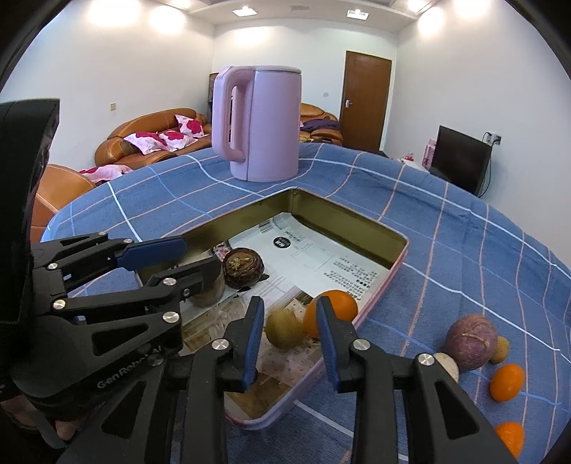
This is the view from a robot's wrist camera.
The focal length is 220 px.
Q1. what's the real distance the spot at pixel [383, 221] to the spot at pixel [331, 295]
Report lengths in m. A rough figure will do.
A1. ~0.19 metres

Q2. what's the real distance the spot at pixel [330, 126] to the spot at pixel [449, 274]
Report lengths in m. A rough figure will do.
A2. ~3.48 metres

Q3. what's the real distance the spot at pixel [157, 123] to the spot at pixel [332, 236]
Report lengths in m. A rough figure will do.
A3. ~2.93 metres

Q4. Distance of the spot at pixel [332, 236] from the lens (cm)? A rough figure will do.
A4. Around 25 centimetres.

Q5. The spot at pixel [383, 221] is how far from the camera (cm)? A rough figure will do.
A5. Close to 29 centimetres.

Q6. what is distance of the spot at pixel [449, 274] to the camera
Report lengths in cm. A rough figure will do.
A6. The depth is 21 centimetres.

